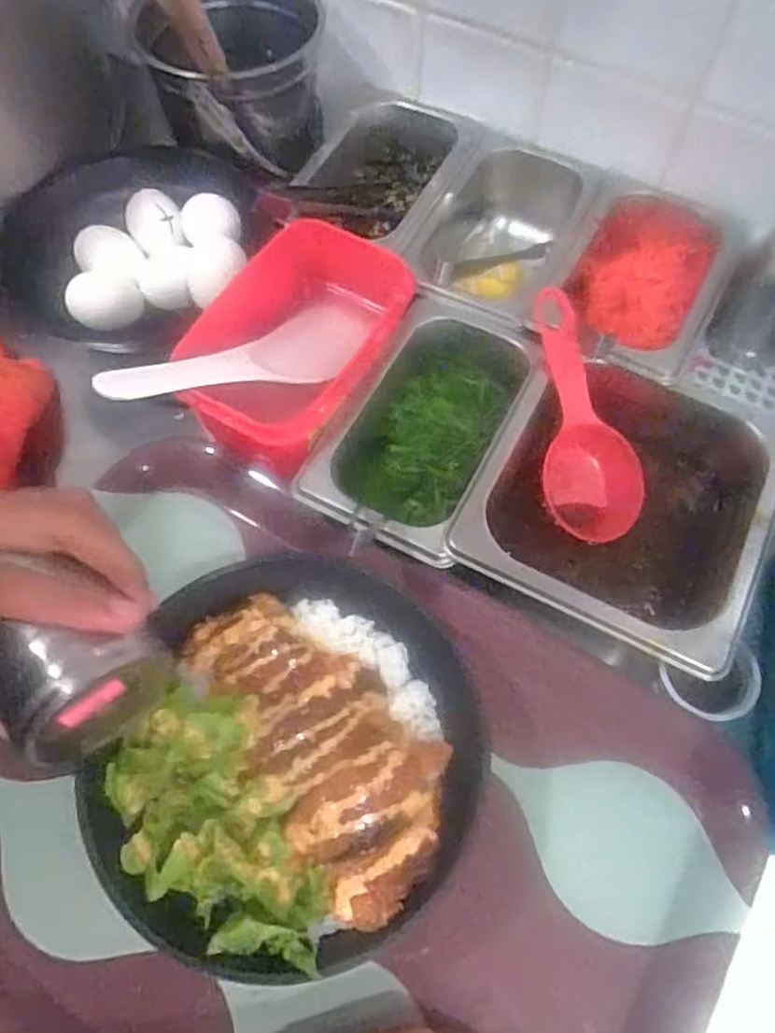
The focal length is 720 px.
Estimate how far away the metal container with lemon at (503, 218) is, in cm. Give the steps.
Endpoints: (536, 148), (463, 304)
Physical size ≈ 12.9 cm
Size in pixels = √((536 − 463)² + (304 − 148)²) = 172 px
Distance = focal length × physical size / size in pixels = 720 × 12.9 / 172 = 54.0 cm
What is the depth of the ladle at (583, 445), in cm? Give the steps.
Endpoints: (565, 293), (576, 539)
Physical size ≈ 15.4 cm
Size in pixels = √((576 − 565)² + (539 − 293)²) = 246 px
Distance = focal length × physical size / size in pixels = 720 × 15.4 / 246 = 45.1 cm
